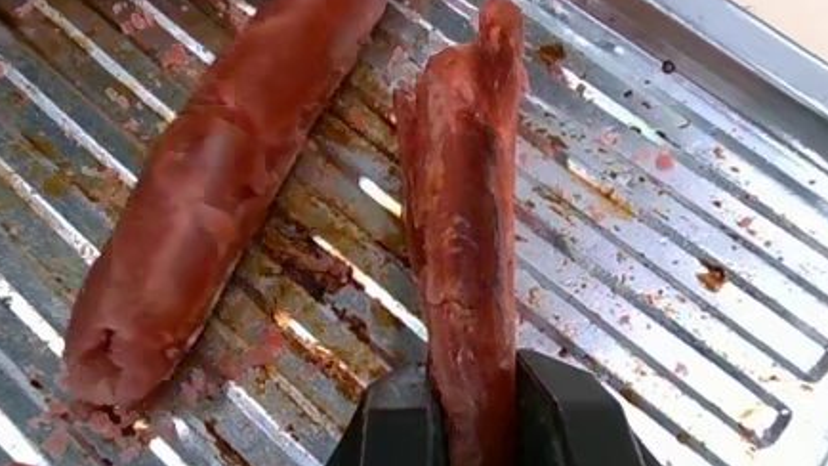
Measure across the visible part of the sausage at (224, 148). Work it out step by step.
Physical size ≈ 1.8 cm
Edges: (175, 121), (281, 181)
Size in pixels = √((281 - 175)² + (181 - 121)²) = 122 px
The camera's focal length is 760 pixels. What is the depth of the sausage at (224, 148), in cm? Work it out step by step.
Distance = focal length · physical size / size in pixels = 760 · 1.8 / 122 = 11.2 cm
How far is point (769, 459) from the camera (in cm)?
11.6
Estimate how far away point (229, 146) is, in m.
0.111
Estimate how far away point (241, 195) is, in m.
0.113
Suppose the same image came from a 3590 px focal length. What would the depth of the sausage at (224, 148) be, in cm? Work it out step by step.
Distance = focal length · physical size / size in pixels = 3590 · 1.8 / 122 = 53.0 cm
